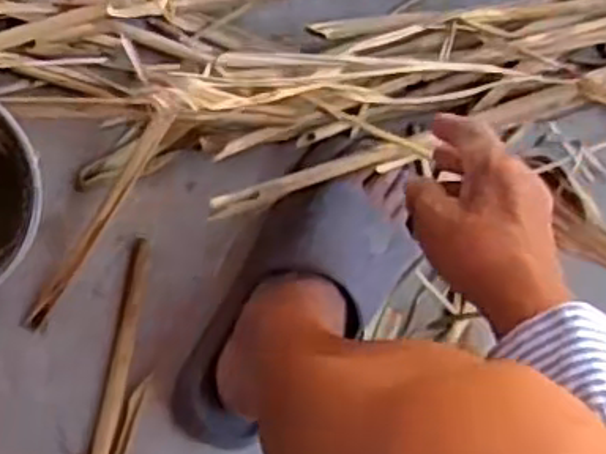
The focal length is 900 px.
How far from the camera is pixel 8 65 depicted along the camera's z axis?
624mm

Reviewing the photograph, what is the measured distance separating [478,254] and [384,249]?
22.1cm

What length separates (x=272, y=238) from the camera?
0.714 m

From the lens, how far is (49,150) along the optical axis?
2.198ft

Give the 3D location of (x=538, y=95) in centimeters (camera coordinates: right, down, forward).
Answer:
(18.0, -10.5, 77.3)

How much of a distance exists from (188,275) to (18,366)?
6.25 inches

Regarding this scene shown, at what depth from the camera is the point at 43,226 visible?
664 millimetres

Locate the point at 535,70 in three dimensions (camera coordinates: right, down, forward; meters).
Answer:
(0.174, -0.122, 0.756)

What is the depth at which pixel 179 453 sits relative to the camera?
2.415ft

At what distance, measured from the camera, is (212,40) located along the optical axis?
27.36 inches

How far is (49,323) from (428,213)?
306mm

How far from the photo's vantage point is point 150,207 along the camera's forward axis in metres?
0.695

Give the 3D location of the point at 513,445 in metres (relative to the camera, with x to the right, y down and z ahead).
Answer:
(0.062, 0.067, 0.301)

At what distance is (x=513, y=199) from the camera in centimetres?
52.6

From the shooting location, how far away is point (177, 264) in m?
0.733
